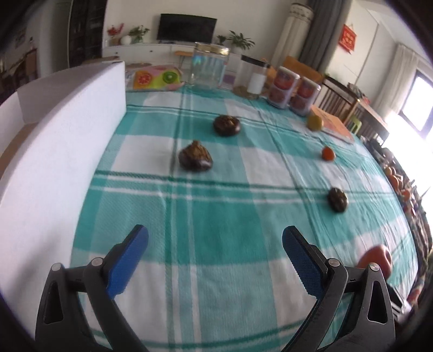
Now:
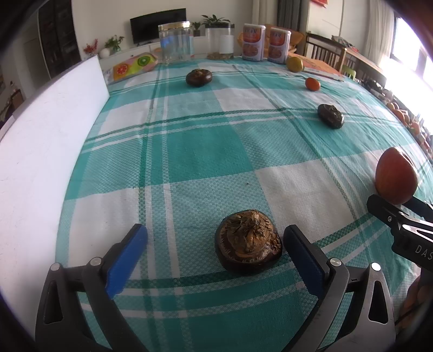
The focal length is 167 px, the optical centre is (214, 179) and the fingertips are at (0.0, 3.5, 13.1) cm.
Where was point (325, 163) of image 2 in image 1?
[322, 253]
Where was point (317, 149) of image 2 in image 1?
[319, 239]
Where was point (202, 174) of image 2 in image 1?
[225, 260]
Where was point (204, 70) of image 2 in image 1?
[235, 119]
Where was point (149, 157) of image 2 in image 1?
[174, 229]
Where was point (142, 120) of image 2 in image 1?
[164, 170]
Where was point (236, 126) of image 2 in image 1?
[259, 207]
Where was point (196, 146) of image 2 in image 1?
[221, 225]
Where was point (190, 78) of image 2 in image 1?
[218, 124]
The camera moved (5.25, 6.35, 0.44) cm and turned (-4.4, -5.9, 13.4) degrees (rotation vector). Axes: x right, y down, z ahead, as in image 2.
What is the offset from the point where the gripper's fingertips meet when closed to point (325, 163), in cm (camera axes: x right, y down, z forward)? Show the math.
In image 1: (322, 253)
Lens distortion: too large to triangulate
Depth by eye ≈ 15.1 cm
Right of the camera ≈ 12.0 cm
Down from the camera ≈ -1.8 cm
From the fingertips = (right, down, depth) − fingertips = (12.0, -1.8, 15.1) − (0.0, 3.5, 13.1) = (12.0, -5.3, 2.0) cm
Is that point where the fingertips would close? no
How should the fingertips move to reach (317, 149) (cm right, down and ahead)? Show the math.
In image 1: (319, 239)
Lens distortion: too large to triangulate
Depth by eye ≈ 16.3 cm
Right of the camera ≈ 11.8 cm
Down from the camera ≈ -3.4 cm
From the fingertips = (right, down, depth) − fingertips = (11.8, -3.4, 16.3) − (0.0, 3.5, 13.1) = (11.8, -6.9, 3.2) cm
Is that point where the fingertips would close? no
